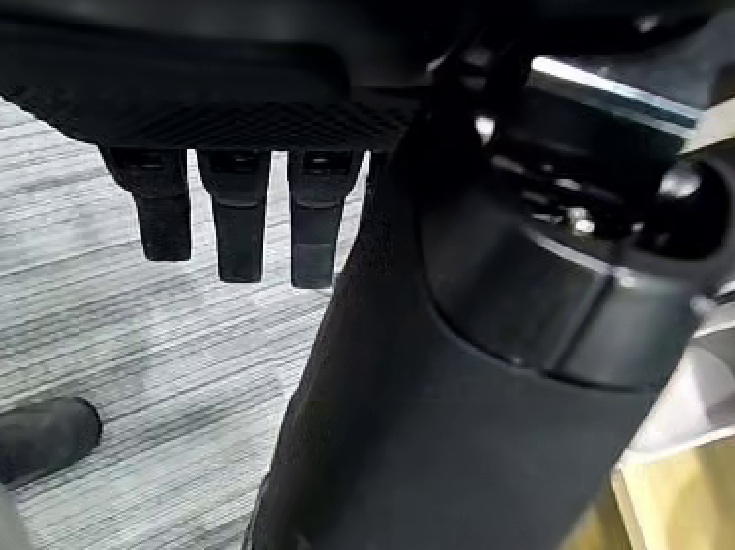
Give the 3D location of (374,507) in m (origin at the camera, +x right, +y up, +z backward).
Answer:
(0.001, -0.023, -0.061)

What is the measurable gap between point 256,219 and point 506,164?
0.413 ft

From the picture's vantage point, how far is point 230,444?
1.821 ft

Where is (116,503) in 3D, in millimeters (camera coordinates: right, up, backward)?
(-221, -202, -506)

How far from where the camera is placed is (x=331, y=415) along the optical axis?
6.2cm

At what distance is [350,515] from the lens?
0.062m

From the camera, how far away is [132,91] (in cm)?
5.9

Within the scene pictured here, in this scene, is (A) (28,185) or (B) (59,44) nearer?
(B) (59,44)

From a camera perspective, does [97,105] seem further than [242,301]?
No

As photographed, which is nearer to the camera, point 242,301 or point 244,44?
point 244,44

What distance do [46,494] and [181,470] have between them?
0.115 meters

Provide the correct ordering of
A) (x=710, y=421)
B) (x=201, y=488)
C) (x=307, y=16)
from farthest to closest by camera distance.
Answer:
(x=201, y=488), (x=710, y=421), (x=307, y=16)

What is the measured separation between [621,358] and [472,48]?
30mm

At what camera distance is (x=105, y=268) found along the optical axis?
1.661ft

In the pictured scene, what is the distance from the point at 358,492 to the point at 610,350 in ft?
0.091

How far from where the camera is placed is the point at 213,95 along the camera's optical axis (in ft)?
0.197

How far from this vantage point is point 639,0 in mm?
52

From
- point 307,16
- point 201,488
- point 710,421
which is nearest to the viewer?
point 307,16

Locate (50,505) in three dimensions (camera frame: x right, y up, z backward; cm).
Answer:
(-27.0, -19.7, -48.1)

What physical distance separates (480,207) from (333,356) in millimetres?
23

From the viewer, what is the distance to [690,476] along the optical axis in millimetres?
449

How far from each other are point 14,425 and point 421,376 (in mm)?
481

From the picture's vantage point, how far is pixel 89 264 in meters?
0.501
